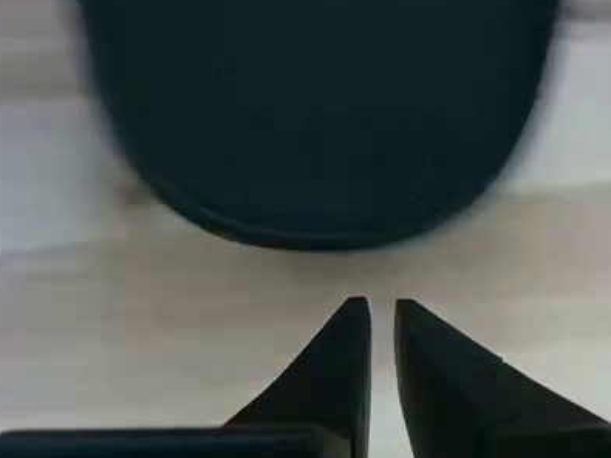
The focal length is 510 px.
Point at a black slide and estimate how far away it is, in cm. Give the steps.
Position in the image: (319, 81)
Edge pixels: (102, 103), (534, 103)
Size in the image = 534 - 102 = 432 px
Physical size ≈ 9.6 cm
Depth = focal length * physical size / size in the image = 510 * 9.6 / 432 = 11.3 cm
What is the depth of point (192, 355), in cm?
13.1
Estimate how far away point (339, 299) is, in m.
0.13
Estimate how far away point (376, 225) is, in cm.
12.0
